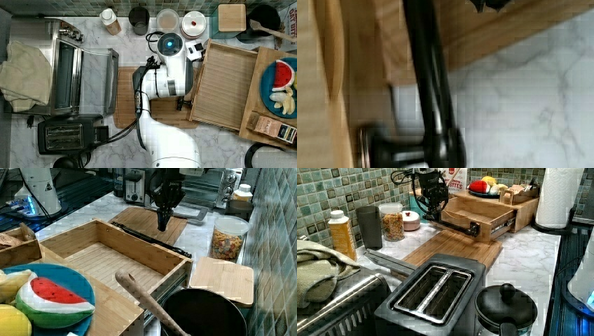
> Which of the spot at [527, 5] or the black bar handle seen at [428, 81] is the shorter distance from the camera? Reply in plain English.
That would be the black bar handle seen at [428, 81].
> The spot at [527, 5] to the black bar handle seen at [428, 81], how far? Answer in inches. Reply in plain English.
Somewhere around 4.6 inches.
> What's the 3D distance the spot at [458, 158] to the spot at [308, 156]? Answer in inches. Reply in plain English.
Roughly 6.5 inches.
